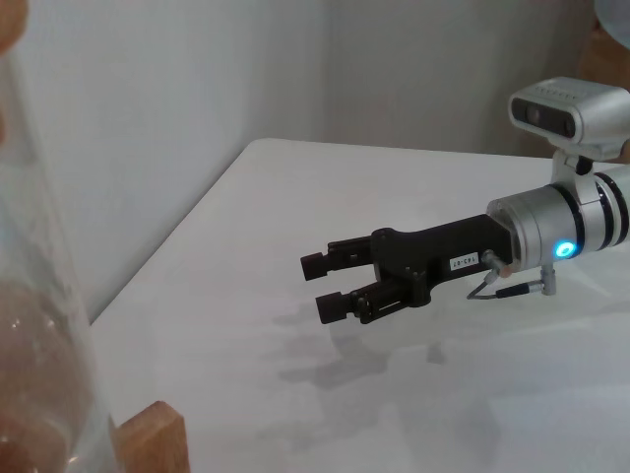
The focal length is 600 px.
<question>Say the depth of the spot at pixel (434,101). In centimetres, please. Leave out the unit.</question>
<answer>123.0</answer>
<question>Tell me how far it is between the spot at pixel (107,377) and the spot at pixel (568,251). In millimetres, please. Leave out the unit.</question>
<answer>319</answer>
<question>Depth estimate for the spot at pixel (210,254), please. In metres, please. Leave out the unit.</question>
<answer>0.562</answer>
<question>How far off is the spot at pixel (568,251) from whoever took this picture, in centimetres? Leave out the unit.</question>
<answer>37.2</answer>
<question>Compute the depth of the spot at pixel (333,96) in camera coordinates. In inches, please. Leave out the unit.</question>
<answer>48.9</answer>
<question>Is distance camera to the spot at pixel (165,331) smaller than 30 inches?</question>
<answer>Yes</answer>
